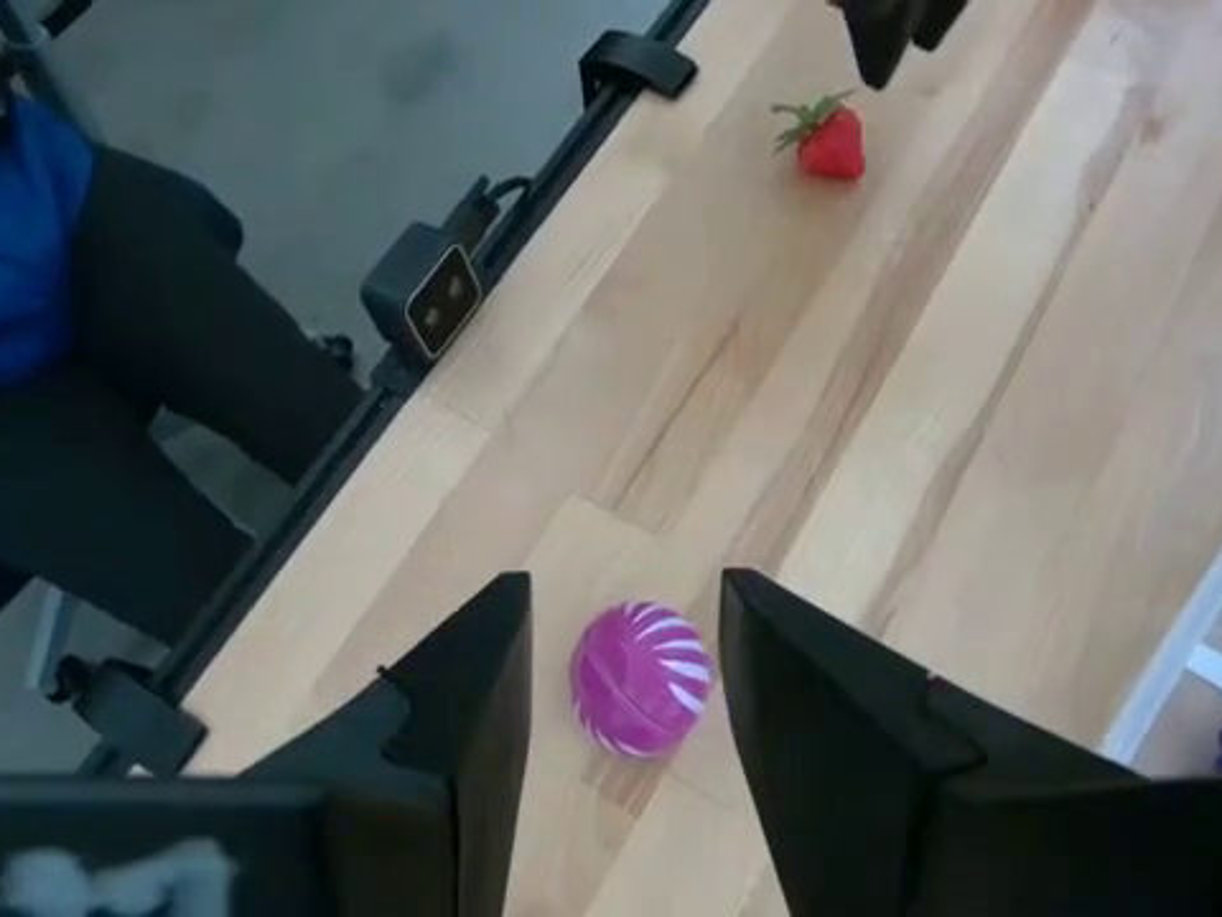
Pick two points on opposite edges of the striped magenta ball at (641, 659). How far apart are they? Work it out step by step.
Actual size: about 5.5 cm
Edges: (641, 602), (641, 757)
Size in the image = 757 - 602 = 155 px
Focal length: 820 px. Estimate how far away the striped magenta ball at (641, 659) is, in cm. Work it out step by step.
Distance = focal length * actual size / size in the image = 820 * 5.5 / 155 = 29.1 cm
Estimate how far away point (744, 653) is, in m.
0.092
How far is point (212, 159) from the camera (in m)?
1.585
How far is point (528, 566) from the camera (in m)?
0.355
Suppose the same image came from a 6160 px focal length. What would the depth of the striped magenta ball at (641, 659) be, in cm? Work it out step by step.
Distance = focal length * actual size / size in the image = 6160 * 5.5 / 155 = 218.6 cm
